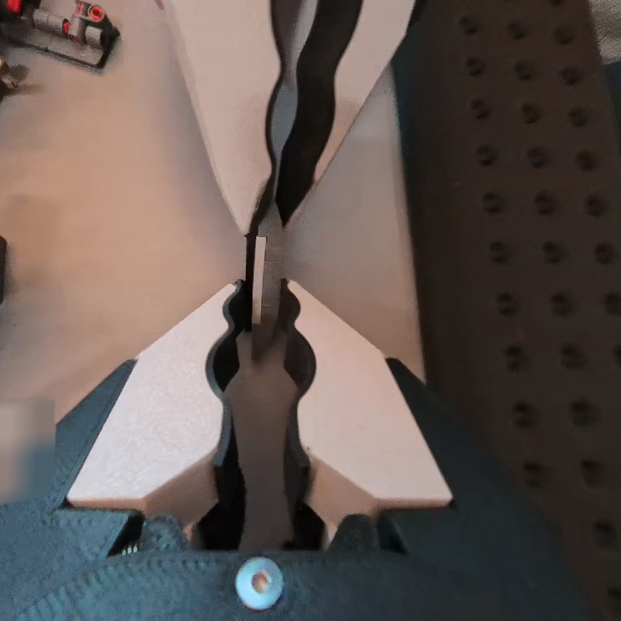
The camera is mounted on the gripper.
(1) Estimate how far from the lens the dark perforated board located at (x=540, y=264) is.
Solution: 0.168 m
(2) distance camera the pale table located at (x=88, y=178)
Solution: 0.155 m
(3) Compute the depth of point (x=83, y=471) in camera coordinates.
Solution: 0.061 m
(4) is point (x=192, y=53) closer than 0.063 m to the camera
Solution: no
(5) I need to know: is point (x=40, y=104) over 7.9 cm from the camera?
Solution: yes
